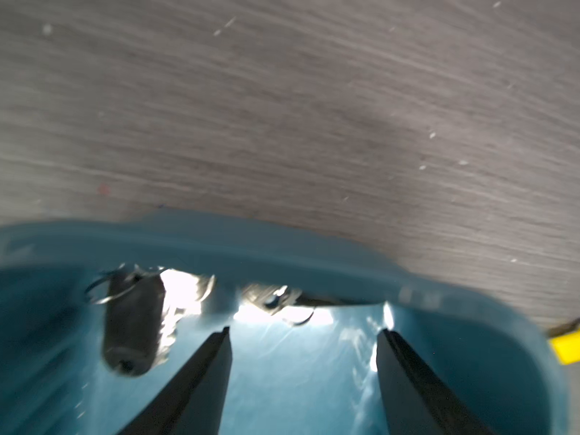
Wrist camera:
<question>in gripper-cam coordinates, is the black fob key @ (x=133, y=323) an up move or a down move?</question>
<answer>up</answer>
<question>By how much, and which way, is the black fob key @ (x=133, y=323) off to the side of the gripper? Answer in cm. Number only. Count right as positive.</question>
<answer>-6.3</answer>
